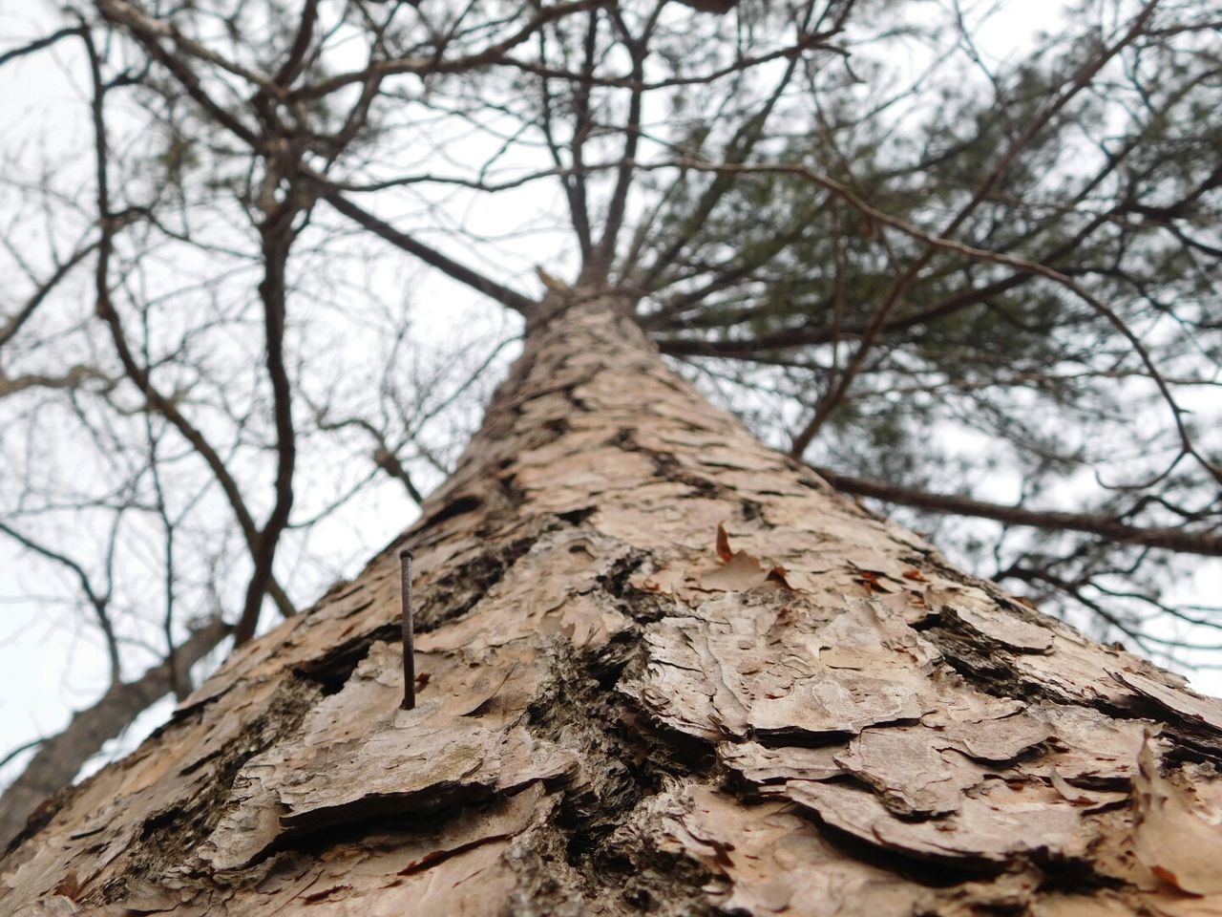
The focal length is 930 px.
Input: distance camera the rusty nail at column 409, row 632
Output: 0.243 meters
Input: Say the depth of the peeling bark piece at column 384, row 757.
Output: 0.226 meters
